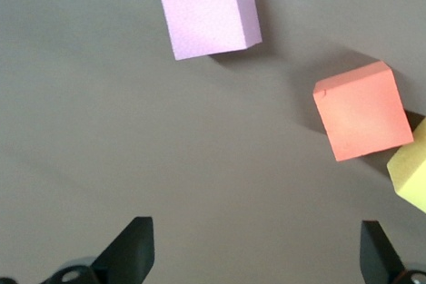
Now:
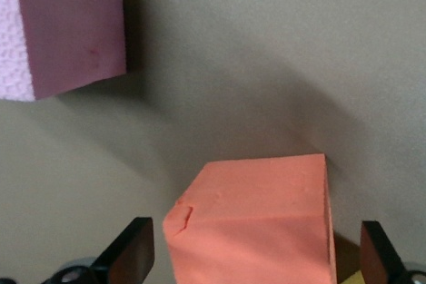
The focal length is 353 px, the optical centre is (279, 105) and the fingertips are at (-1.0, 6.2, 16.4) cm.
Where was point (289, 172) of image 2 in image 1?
[366, 70]
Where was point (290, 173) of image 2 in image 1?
[366, 70]
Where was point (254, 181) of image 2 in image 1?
[348, 76]
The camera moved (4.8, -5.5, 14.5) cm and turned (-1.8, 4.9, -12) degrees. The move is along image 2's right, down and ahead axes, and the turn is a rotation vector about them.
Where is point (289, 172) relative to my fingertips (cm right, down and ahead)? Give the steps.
Same point in image 1: (366, 70)
Lens distortion: small
Without the rotation = (366, 70) rotated by (1.8, -4.9, 12) degrees = (341, 75)
Disparity in y = 75 - 172 = -97 px
Pixels from centre = 75 - 105 = -30 px
Depth = (focal length * move down - pixels from centre * move ahead) / disparity = (353 * (-5.5) - (-30) * 14.5) / (-97) = (-1941.5 - (-435)) / (-97) = -1506.5 / (-97) = 15.5 cm
Right of the camera = (x - centre x) * depth / focal length = (289 - 279) * 15.5 / 353 = 0.4 cm
Down from the camera = (y - centre y) * depth / focal length = (172 - 105) * 15.5 / 353 = 2.9 cm
From the fingertips = (right, down, depth) - fingertips = (0.4, 2.9, 15.5) - (-1.0, 6.2, 16.4) = (1.4, -3.3, -0.9) cm
Between the fingers? no
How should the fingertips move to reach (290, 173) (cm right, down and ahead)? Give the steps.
Same point in image 1: (366, 70)
Lens distortion: small
Without the rotation = (366, 70) rotated by (1.8, -4.9, 12) degrees = (341, 75)
Disparity in y = 75 - 173 = -98 px
Pixels from centre = 75 - 105 = -30 px
Depth = (focal length * move down - pixels from centre * move ahead) / disparity = (353 * (-5.5) - (-30) * 14.5) / (-98) = (-1941.5 - (-435)) / (-98) = -1506.5 / (-98) = 15.4 cm
Right of the camera = (x - centre x) * depth / focal length = (290 - 279) * 15.4 / 353 = 0.5 cm
Down from the camera = (y - centre y) * depth / focal length = (173 - 105) * 15.4 / 353 = 3.0 cm
From the fingertips = (right, down, depth) - fingertips = (0.5, 3.0, 15.4) - (-1.0, 6.2, 16.4) = (1.5, -3.2, -1.0) cm
Between the fingers? no
